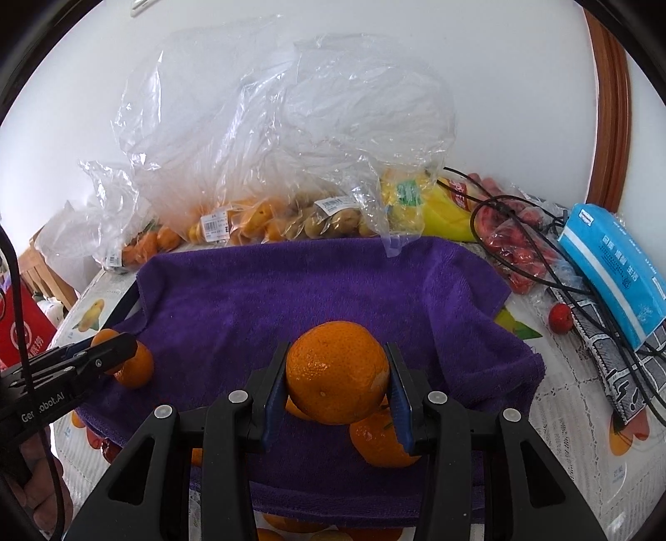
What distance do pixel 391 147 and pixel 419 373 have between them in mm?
174

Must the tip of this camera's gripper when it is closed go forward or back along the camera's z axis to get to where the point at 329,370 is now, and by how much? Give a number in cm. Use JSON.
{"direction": "back", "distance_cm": 4.3}

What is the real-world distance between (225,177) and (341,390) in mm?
254

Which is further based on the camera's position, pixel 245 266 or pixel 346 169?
pixel 245 266

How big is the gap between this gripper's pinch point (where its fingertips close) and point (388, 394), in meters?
0.041

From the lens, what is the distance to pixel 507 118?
266mm

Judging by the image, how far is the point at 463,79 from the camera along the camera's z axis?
244 millimetres

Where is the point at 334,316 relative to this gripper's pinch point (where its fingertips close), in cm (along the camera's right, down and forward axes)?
(-0.3, -0.9, 7.6)

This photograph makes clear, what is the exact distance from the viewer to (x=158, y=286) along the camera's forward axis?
0.245 meters

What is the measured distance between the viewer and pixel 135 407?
14.5cm

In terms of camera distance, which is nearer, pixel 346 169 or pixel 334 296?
pixel 346 169

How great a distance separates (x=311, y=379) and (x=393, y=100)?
0.573 feet

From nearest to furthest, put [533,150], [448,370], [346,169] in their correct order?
[448,370] → [346,169] → [533,150]

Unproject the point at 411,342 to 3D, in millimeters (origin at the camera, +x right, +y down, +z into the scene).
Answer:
(53, 43, 176)

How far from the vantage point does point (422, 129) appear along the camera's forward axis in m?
0.155

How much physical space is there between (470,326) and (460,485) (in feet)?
0.384

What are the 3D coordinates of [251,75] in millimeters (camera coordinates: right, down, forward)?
(-70, -169, 148)

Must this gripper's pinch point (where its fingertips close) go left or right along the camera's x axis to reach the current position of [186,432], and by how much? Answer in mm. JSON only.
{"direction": "left", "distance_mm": 49}

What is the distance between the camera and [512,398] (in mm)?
104

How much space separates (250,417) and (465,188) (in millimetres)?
330

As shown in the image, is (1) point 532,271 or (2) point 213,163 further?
(2) point 213,163

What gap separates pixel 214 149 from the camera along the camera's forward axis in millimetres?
211

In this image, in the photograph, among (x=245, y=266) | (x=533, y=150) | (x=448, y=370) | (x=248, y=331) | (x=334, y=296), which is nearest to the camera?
(x=448, y=370)

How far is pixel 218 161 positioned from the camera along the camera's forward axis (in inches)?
8.89

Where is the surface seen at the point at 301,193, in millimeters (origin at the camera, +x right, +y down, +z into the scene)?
(-42, -105, 286)

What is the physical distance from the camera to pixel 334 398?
0.277 ft

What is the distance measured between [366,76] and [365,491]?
25.5 cm
